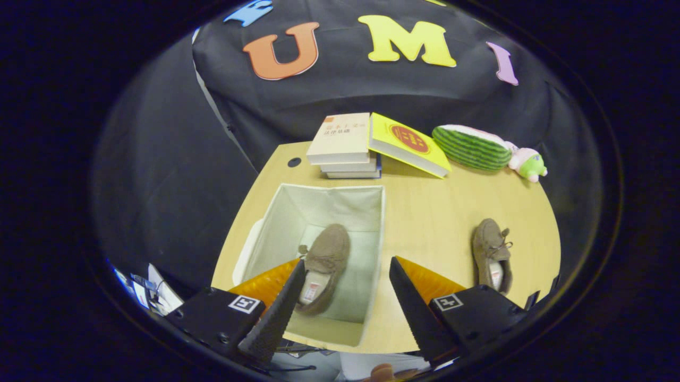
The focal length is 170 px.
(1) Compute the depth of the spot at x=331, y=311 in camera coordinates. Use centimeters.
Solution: Somewhere near 28.6 centimeters.
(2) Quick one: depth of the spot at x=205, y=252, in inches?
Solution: I'd say 24.6 inches.
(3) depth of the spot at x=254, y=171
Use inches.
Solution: 34.3 inches, roughly.
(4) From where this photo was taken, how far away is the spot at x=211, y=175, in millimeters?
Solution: About 635 millimeters.
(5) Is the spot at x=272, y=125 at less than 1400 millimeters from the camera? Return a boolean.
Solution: true
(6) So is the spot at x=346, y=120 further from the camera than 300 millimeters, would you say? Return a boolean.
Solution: true
